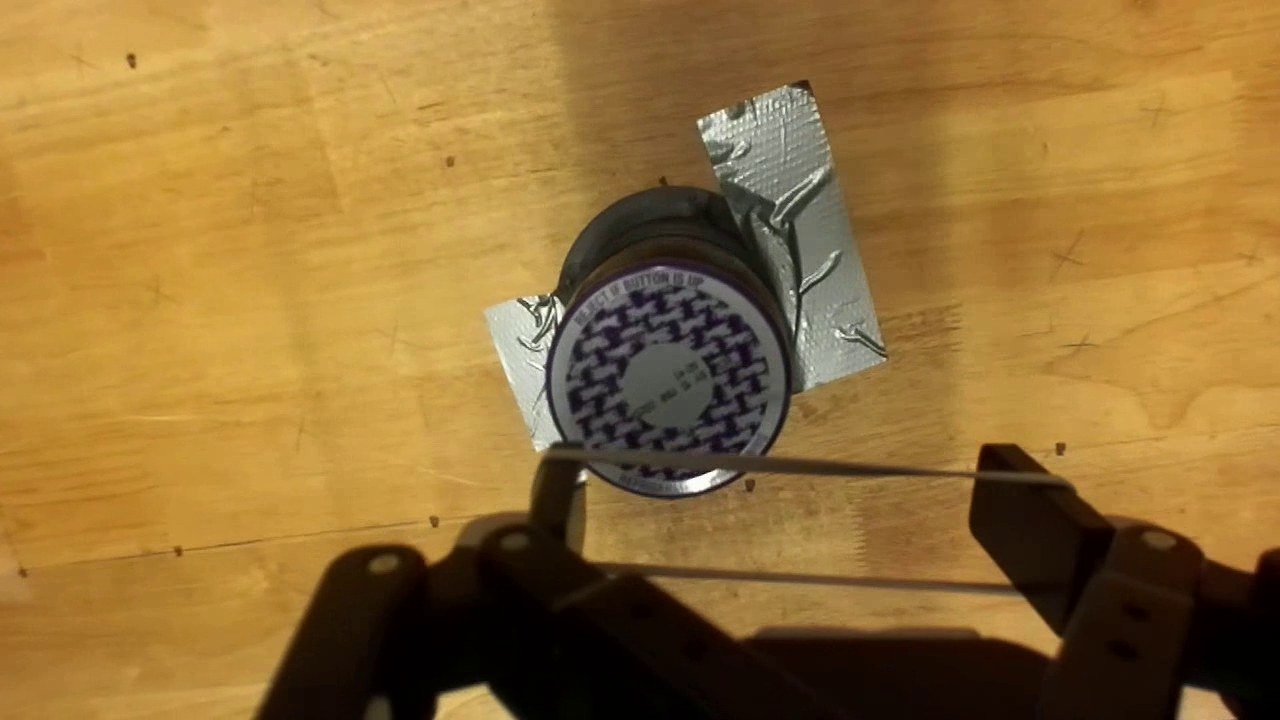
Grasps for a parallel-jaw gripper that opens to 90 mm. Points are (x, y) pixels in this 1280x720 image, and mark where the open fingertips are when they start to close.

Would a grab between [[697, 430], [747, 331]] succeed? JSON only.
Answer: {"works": false, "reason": "too_narrow"}

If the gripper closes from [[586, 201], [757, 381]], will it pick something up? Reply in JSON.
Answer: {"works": false, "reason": "finger_hits_object"}

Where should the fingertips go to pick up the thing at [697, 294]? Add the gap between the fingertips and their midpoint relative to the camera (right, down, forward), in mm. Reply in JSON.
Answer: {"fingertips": [[523, 354], [815, 375]], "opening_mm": 86, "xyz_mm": [8, 0, 217]}

